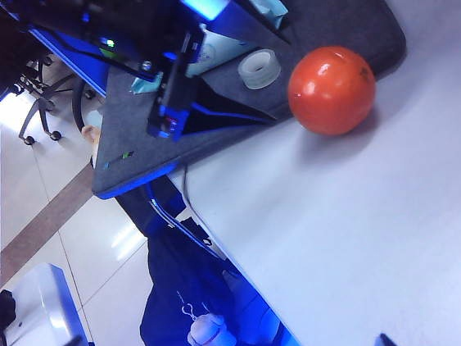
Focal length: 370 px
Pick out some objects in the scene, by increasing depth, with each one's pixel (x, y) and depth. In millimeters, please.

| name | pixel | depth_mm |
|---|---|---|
| red tomato | [332, 89] | 314 |
| clear tape roll | [259, 69] | 435 |
| dark gray mat | [128, 157] | 477 |

